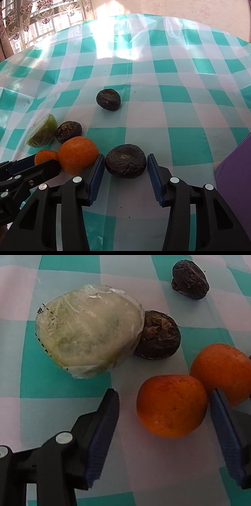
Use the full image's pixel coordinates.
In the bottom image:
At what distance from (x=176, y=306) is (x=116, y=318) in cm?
9.3

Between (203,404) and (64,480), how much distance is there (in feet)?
0.25

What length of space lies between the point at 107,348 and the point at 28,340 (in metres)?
0.07

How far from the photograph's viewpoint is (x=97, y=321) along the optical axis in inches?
4.50

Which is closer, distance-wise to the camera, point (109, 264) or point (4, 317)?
point (4, 317)

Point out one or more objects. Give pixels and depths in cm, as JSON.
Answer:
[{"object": "orange", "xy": [171, 404], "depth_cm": 10.6}]

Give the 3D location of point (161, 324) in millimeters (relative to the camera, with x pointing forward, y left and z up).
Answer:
(141, -23, 35)

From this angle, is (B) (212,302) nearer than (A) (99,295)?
No

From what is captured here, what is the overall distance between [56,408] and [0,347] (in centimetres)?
5.4

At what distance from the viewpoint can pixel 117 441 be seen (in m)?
0.13

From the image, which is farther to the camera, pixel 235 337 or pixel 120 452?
pixel 235 337

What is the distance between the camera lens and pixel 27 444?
112 millimetres

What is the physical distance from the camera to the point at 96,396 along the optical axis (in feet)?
0.45

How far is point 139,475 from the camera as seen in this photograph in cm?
12.0

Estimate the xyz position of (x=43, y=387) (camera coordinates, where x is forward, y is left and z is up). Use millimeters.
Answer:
(129, 49, -6)

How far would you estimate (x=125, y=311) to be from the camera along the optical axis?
0.12 m

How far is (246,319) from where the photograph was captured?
0.21 meters

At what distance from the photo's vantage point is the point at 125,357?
0.12 meters
